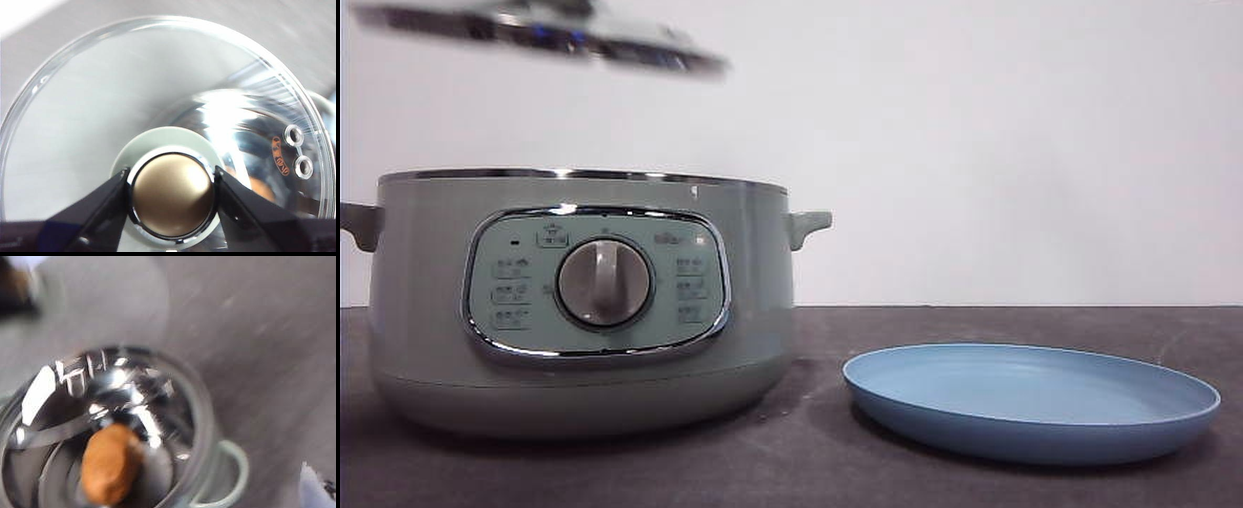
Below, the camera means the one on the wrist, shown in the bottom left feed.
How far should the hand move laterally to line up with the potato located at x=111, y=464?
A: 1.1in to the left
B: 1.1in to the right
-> A
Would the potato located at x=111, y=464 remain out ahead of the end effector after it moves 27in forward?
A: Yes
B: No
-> B
